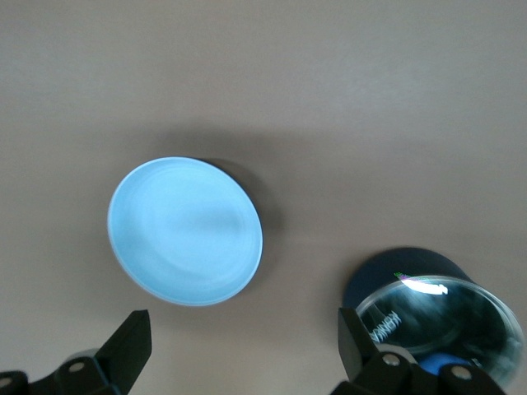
Q: Approach-axis distance from fingertips to the blue plate at pixel (185,228), please.
A: 10.2 inches
Q: Do I correct left or right to get aligned with the blue plate at pixel (185,228)?
A: left
